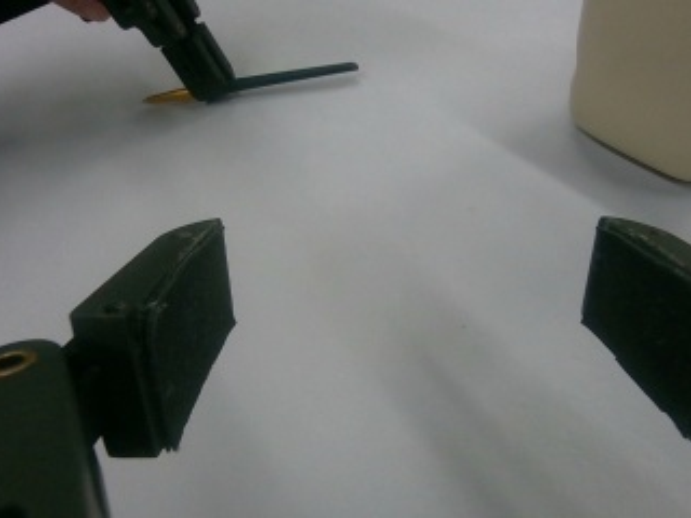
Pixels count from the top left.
From where this photo was taken, how far away is the spot at pixel (307,413)? Answer: 17.0 cm
what depth is the spot at pixel (383,238) at Answer: 21.1 cm
What distance is the spot at pixel (629,475) from the camera at? Answer: 13.2 cm
Camera-to-spot at pixel (63,221) range? Answer: 27.3 cm
Quick one: depth of the spot at pixel (348,309)? Answer: 19.3 cm
How far does the camera sit from the spot at pixel (597,316)? Answer: 9.3 cm
Depth to the spot at pixel (614,322), please. Answer: 8.8 cm
